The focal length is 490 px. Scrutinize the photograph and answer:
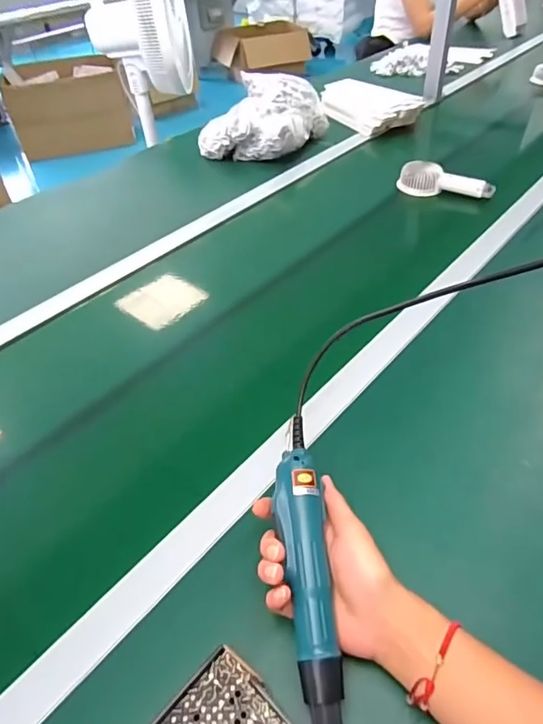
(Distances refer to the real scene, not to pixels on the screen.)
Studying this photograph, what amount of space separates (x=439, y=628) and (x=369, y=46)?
2053 millimetres

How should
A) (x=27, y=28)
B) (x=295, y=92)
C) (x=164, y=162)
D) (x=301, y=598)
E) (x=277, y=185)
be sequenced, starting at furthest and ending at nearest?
(x=27, y=28), (x=164, y=162), (x=295, y=92), (x=277, y=185), (x=301, y=598)

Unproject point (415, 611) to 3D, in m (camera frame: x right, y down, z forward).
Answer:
(0.108, 0.186, 0.378)

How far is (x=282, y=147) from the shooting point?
101.5 cm

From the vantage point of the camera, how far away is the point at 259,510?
1.445 ft

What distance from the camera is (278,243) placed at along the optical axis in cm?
117.6

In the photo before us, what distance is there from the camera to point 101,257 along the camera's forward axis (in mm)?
1299

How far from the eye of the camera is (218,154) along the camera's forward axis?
1072 mm

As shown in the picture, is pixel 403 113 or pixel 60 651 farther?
pixel 403 113

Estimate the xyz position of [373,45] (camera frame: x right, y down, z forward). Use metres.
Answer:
(0.394, -1.222, 1.837)

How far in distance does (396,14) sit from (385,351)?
1648 millimetres

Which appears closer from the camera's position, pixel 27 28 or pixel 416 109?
pixel 416 109

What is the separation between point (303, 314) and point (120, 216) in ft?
1.78

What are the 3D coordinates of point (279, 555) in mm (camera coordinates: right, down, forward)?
(7, 152, 397)

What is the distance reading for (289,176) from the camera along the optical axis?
987 mm

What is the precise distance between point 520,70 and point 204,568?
7.746 feet

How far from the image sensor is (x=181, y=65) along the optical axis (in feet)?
3.81

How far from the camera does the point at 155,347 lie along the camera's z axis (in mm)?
1095

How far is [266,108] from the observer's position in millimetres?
1044

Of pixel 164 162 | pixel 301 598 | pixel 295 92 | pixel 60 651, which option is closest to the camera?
pixel 301 598

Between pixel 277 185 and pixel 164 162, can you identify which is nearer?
pixel 277 185

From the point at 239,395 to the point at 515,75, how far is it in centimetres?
191.0

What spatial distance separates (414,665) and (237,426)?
32.13 inches
